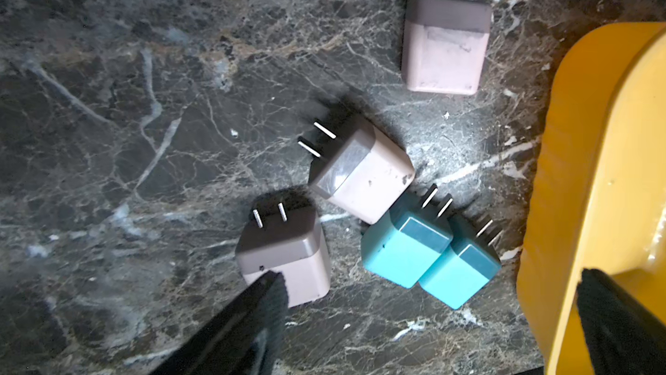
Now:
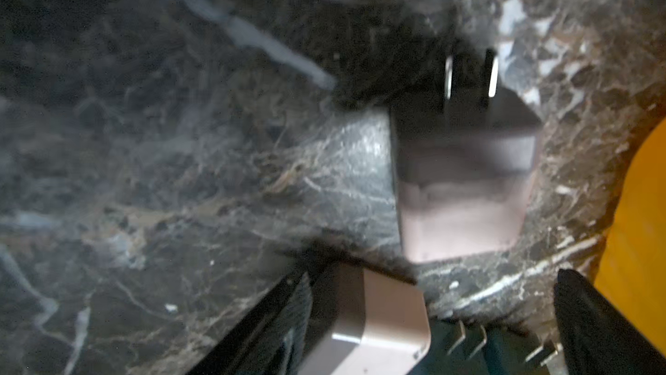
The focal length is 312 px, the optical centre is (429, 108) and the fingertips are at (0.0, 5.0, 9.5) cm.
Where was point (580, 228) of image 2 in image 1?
[520, 130]
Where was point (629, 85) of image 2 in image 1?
[547, 20]
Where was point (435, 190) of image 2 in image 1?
[432, 30]
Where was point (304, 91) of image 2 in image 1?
out of view
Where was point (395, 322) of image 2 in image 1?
[393, 151]
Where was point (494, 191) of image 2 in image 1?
[464, 42]
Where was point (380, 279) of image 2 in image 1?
[383, 133]
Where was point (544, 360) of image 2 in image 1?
[491, 240]
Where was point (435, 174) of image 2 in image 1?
[433, 20]
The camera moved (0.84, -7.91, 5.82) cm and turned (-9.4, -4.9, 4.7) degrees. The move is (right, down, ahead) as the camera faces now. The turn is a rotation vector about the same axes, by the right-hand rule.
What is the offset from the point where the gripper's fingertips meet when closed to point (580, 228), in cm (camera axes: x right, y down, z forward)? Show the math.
Same point in image 1: (520, 130)
Lens distortion: small
Without the rotation = (520, 130) rotated by (9.4, 4.9, -4.7) degrees = (550, 70)
Disparity in y = 70 - 228 = -158 px
Pixels from centre = 70 - 108 = -38 px
Depth = (focal length * move down - pixels from centre * move ahead) / disparity = (312 * (-7.91) - (-38) * 5.82) / (-158) = (-2467.92 - (-221.16)) / (-158) = -2246.76 / (-158) = 14.2 cm
Right of the camera ≈ 6.9 cm
Down from the camera ≈ 5.1 cm
Offset = (right, down, depth) - fingertips = (6.9, 5.1, 14.2) - (0.0, 5.0, 9.5) = (6.9, 0.1, 4.7) cm
Would the fingertips close on that exact spot? no
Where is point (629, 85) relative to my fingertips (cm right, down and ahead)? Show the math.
Same point in image 1: (547, 20)
Lens distortion: small
Without the rotation = (547, 20) rotated by (9.4, 4.9, -4.7) degrees = (577, -55)
Disparity in y = -55 - 85 = -140 px
Pixels from centre = -55 - 108 = -163 px
Depth = (focal length * move down - pixels from centre * move ahead) / disparity = (312 * (-7.91) - (-163) * 5.82) / (-140) = (-2467.92 - (-948.66)) / (-140) = -1519.26 / (-140) = 10.9 cm
Right of the camera = (x - centre x) * depth / focal length = (629 - 429) * 10.9 / 312 = 7.0 cm
Down from the camera = (y - centre y) * depth / focal length = (85 - 108) * 10.9 / 312 = -0.8 cm
Offset = (right, down, depth) - fingertips = (7.0, -0.8, 10.9) - (0.0, 5.0, 9.5) = (7.0, -5.8, 1.4) cm
Would the fingertips close on that exact spot? no
